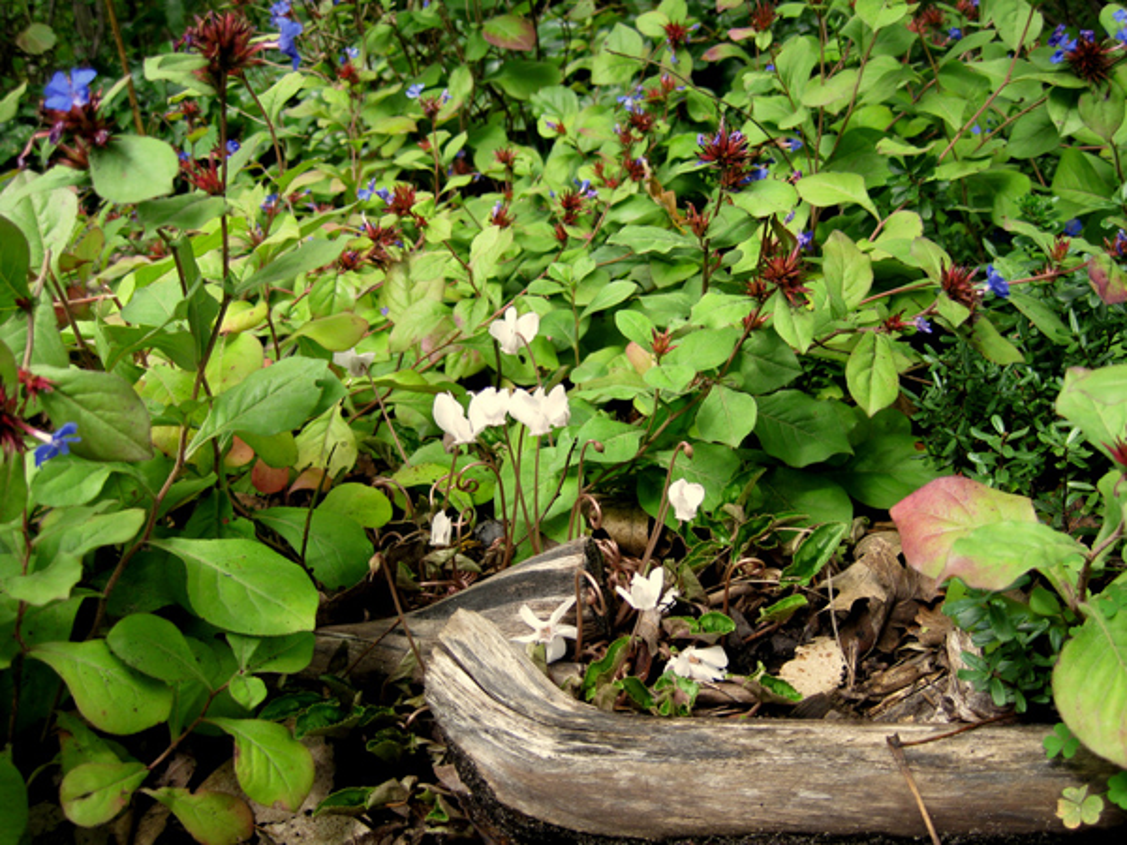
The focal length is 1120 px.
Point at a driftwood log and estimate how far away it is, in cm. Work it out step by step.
Position in the image: (479, 599)
Edges: (307, 671), (600, 562)
Apparent span = √((600 − 307)² + (671 − 562)²) = 313 px
Physical span ≈ 12.0 cm
Depth = focal length × physical span ÷ apparent span = 1120 × 12.0 ÷ 313 = 42.9 cm
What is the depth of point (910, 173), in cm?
55.1
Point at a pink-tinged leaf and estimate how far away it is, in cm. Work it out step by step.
Position in the image: (951, 519)
Edges: (900, 537), (1022, 496)
Apparent span = √((1022 − 900)² + (537 − 496)²) = 129 px
Physical span ≈ 4.1 cm
Depth = focal length × physical span ÷ apparent span = 1120 × 4.1 ÷ 129 = 35.6 cm
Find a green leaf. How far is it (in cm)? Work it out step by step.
Position in the image: (245, 586)
Edges: (153, 545), (314, 618)
Apparent span = √((314 − 153)² + (618 − 545)²) = 177 px
Physical span ≈ 5.9 cm
Depth = focal length × physical span ÷ apparent span = 1120 × 5.9 ÷ 177 = 37.3 cm
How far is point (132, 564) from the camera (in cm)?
39.9
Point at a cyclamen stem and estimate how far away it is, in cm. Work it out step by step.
Position in the image: (663, 504)
Edges: (643, 575), (682, 440)
Apparent span = √((682 − 643)² + (575 − 440)²) = 141 px
Physical span ≈ 5.4 cm
Depth = focal length × physical span ÷ apparent span = 1120 × 5.4 ÷ 141 = 42.9 cm
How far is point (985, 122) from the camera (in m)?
0.58
